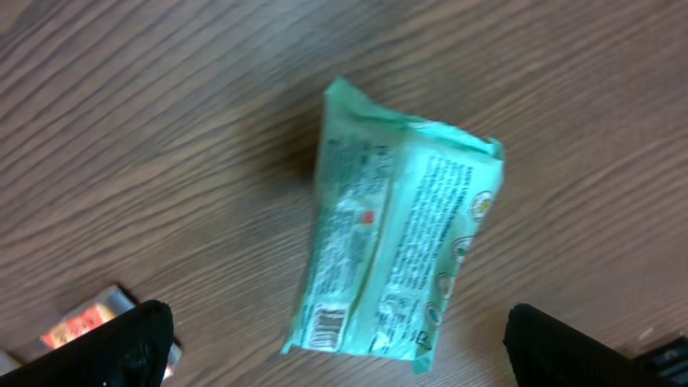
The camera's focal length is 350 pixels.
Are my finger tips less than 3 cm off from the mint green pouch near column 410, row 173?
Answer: No.
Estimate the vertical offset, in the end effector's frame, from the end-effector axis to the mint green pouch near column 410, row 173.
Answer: Up: 2.3 cm.
